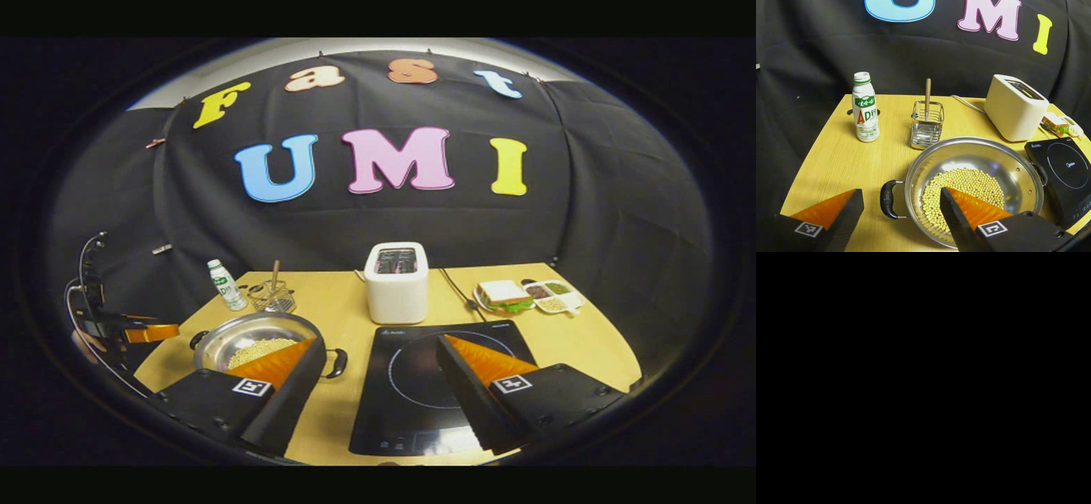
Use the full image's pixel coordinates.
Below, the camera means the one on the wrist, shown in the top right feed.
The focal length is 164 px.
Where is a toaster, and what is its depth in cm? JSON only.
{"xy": [1015, 106], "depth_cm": 39.4}
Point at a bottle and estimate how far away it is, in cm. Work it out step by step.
Location: (864, 109)
Opposite edges: (852, 109), (876, 105)
Size in the image = sqrt((876 - 852)^2 + (109 - 105)^2) = 24 px
Actual size ≈ 5.6 cm
Distance from the camera = focal length * actual size / size in the image = 164 * 5.6 / 24 = 38.3 cm
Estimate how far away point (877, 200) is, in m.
0.277
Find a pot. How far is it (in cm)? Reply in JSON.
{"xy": [972, 186], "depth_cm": 29.3}
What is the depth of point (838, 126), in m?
0.464
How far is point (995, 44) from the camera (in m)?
0.628
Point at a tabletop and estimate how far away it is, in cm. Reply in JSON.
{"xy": [840, 159], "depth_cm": 35.8}
